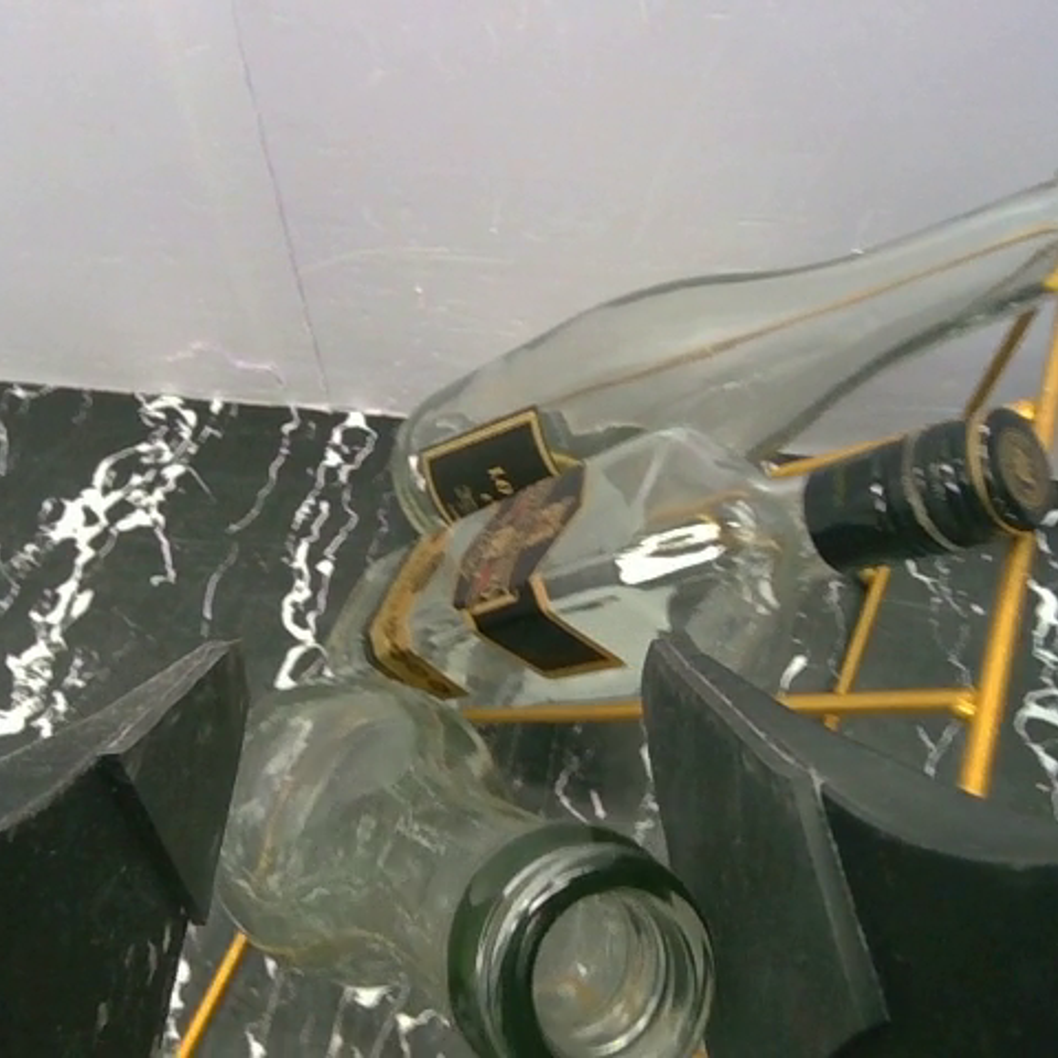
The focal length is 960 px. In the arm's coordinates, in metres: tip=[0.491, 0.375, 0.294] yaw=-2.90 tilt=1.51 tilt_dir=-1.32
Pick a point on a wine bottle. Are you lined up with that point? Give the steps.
Wine bottle: at (657, 541)
Spot straight below the gripper: (516, 1001)
Error right in the image ≈ 0.053 m
Error up in the image ≈ 0.079 m
Image right, in the arm's axes = (cos(yaw), sin(yaw)) = (cos(-2.90), sin(-2.90)) = (-0.971, -0.239)
Image up, in the arm's axes = (-sin(yaw), cos(yaw)) = (0.239, -0.971)
Move = error right × image right + error up × image up = 0.053 × (-0.971, -0.239) + 0.079 × (0.239, -0.971) = (-0.033, -0.089) m
Goal = tip + move = (0.491, 0.375) + (-0.033, -0.089) = (0.458, 0.286) m
Distance to move = √((-0.033)² + (-0.089)²) = 0.095 m
Lined up (within 0.02 m)? 0.095 ≥ 0.02, so no
